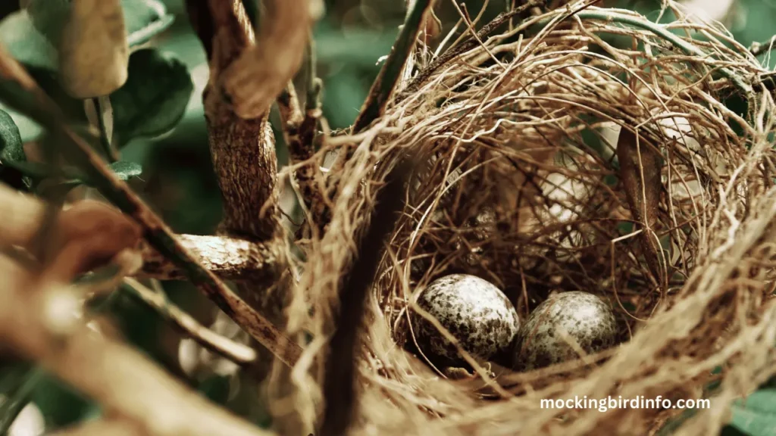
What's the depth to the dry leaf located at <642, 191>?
That's 16.0 centimeters.

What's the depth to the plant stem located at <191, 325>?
That's 17.7 centimeters.

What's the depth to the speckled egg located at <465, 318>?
That's 15.7 centimeters.

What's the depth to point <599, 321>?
That's 15.3 centimeters.

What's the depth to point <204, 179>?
That's 21.5 centimeters.

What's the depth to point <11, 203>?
That's 9.7 centimeters.

